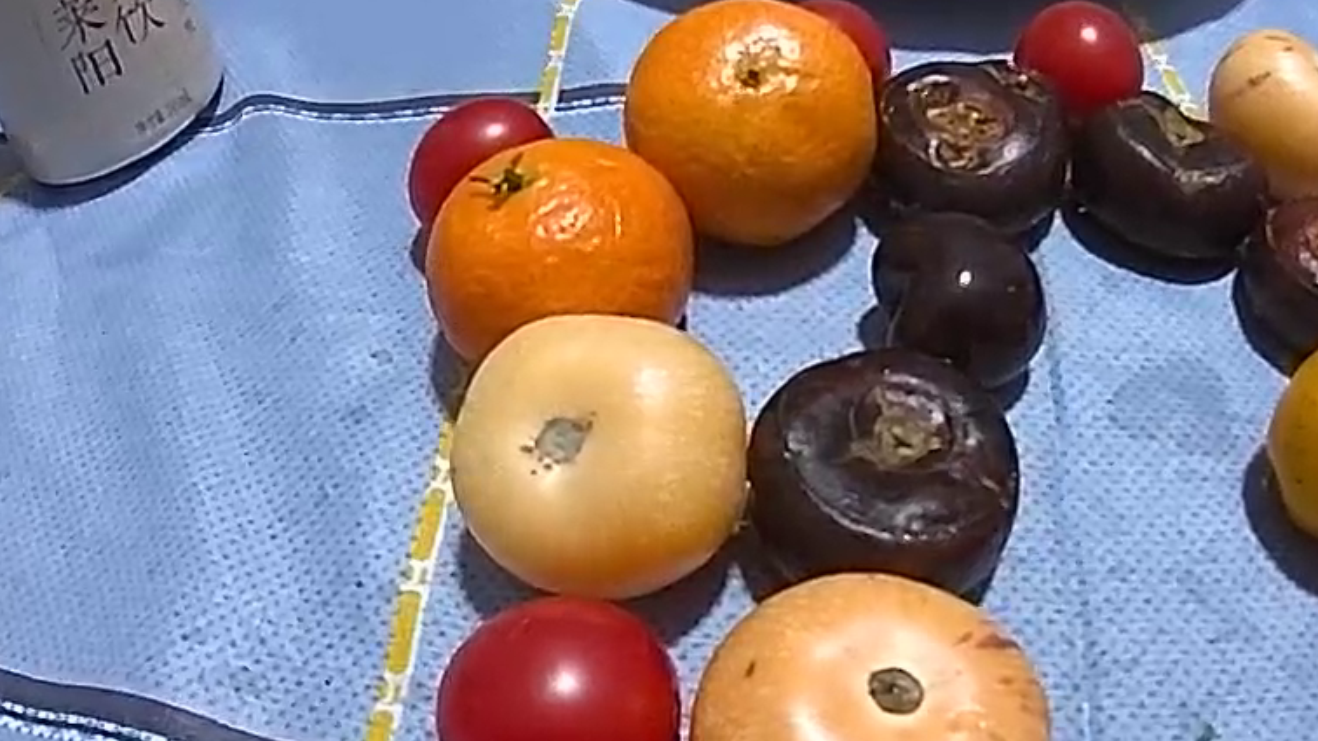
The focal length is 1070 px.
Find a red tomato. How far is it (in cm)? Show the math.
Position in the image: (558, 712)
Opposite edges: (434, 719), (680, 719)
Span in the image = 680 − 434 = 246 px
Real span ≈ 3.1 cm
Distance = focal length × real span ÷ span in the image = 1070 × 3.1 ÷ 246 = 13.5 cm
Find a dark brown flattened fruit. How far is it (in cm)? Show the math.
Position in the image: (886, 468)
Opposite edges: (749, 454), (1018, 481)
Span in the image = √((1018 − 749)² + (481 − 454)²) = 270 px
Real span ≈ 3.9 cm
Distance = focal length × real span ÷ span in the image = 1070 × 3.9 ÷ 270 = 15.5 cm
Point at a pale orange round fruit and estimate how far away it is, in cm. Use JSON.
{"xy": [872, 738], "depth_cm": 11.8}
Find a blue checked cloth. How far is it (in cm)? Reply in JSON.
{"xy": [58, 450], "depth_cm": 18.1}
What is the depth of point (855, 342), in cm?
19.3
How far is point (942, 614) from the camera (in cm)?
12.9
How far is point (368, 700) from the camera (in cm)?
15.2
